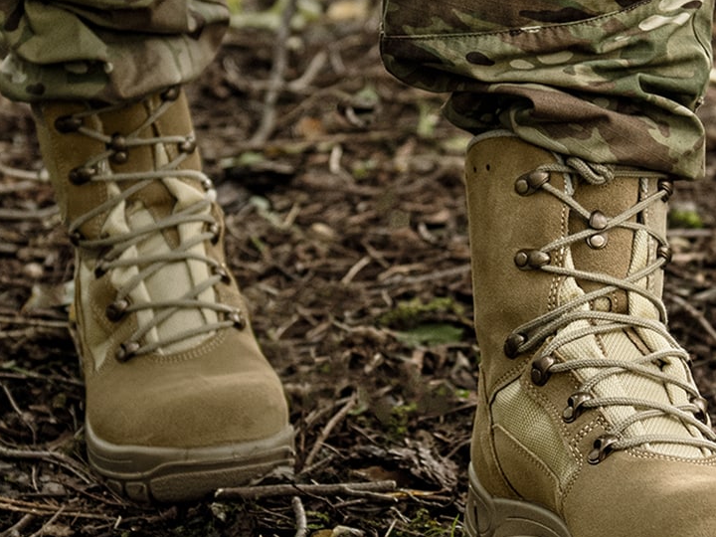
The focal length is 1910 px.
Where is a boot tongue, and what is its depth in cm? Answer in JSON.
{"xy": [631, 308], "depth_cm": 101.8}
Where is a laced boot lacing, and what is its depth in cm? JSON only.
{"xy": [609, 325], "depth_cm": 100.4}
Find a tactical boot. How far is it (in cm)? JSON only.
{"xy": [609, 414], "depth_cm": 98.3}
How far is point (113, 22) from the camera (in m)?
1.148
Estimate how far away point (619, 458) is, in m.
0.968
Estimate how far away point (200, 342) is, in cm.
114.1
